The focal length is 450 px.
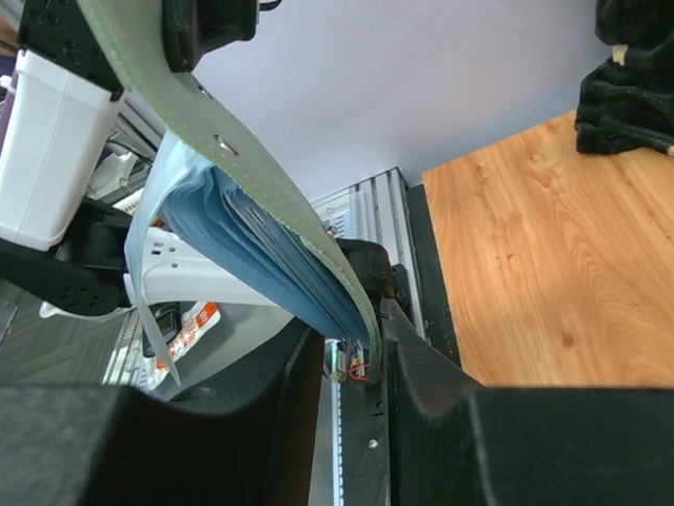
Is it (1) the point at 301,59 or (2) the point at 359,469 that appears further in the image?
(1) the point at 301,59

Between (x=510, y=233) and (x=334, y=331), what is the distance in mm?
503

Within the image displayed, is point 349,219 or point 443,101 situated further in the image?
point 349,219

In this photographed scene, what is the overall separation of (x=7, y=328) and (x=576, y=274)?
11.920 feet

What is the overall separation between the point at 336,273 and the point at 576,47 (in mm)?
655

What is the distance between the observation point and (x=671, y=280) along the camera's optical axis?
431 mm

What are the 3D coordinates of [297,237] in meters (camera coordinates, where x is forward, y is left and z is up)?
(0.106, 0.009, 0.004)

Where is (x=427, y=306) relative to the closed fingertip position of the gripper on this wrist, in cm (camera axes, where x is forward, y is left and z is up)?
(42.9, -11.1, -5.0)

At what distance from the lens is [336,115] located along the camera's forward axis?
2.260 feet

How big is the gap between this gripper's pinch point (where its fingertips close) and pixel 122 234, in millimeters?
357

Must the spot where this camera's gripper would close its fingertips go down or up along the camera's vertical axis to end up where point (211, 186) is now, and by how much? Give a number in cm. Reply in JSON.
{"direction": "up", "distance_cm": 3.3}

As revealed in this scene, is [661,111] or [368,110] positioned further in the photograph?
[368,110]

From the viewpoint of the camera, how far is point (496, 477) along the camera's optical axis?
2.9 centimetres

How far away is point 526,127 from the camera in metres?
0.692

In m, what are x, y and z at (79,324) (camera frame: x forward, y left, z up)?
(2.690, 1.462, -0.405)

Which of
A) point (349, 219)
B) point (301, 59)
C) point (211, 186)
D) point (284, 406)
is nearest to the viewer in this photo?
point (284, 406)

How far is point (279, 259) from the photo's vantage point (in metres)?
0.106

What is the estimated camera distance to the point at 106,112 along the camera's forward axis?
305 millimetres

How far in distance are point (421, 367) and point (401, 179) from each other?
0.687m

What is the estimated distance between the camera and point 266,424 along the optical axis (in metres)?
0.065

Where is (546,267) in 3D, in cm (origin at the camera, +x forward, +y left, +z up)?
(51.2, -24.5, -1.7)

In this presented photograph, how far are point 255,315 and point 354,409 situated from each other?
0.826 feet

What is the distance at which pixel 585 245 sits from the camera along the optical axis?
1.650 feet

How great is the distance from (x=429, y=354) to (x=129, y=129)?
2.273ft

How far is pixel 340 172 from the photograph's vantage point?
77.1 centimetres

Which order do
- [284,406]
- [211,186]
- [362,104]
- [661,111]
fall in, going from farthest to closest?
[362,104], [661,111], [211,186], [284,406]

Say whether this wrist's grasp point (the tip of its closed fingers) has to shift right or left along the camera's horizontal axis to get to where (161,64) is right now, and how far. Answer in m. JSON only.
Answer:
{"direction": "left", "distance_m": 0.048}
